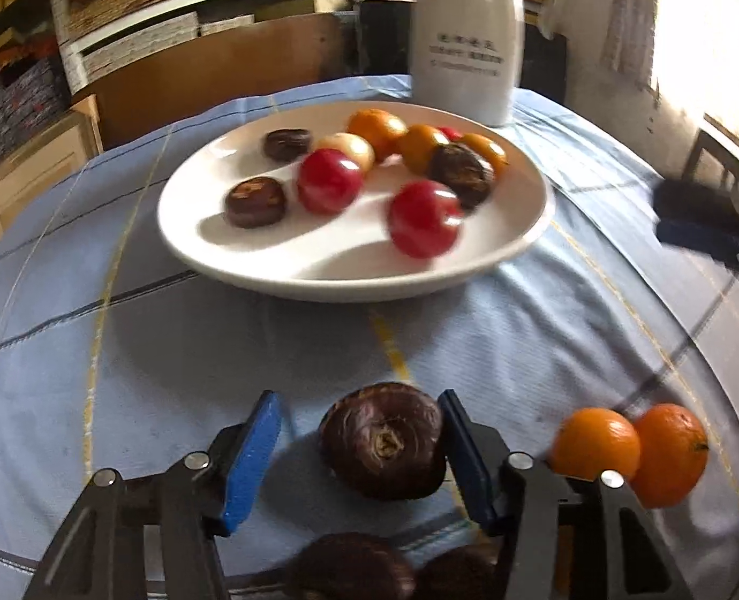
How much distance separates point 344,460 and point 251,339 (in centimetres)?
7.9

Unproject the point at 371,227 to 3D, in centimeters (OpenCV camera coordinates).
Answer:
(0.1, -4.3, 19.1)

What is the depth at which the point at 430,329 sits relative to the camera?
151 millimetres

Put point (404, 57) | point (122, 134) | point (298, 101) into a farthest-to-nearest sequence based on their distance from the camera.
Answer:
point (404, 57), point (122, 134), point (298, 101)

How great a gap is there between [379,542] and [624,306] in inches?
7.54

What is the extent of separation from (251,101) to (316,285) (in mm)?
468

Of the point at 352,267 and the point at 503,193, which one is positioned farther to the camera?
the point at 503,193

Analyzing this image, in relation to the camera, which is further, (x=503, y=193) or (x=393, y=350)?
(x=503, y=193)

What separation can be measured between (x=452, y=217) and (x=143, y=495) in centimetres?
15.8

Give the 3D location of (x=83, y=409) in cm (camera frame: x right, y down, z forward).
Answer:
(-14.9, 5.5, 11.6)

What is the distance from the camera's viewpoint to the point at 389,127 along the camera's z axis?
22.5cm

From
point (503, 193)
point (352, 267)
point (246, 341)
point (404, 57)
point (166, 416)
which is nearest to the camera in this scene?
point (166, 416)

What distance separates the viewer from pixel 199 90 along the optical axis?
2.523ft

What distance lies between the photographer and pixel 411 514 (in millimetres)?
98

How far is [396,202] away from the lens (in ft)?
0.487

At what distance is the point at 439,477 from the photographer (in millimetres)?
94

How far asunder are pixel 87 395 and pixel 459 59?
43.8cm

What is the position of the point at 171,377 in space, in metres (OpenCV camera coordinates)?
(-0.094, 0.036, 0.132)

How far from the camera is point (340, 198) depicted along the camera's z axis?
18.3cm

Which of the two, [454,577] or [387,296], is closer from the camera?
[454,577]

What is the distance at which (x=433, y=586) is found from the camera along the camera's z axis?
0.065 meters

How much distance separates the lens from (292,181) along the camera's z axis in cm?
22.9

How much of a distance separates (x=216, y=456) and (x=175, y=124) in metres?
0.518
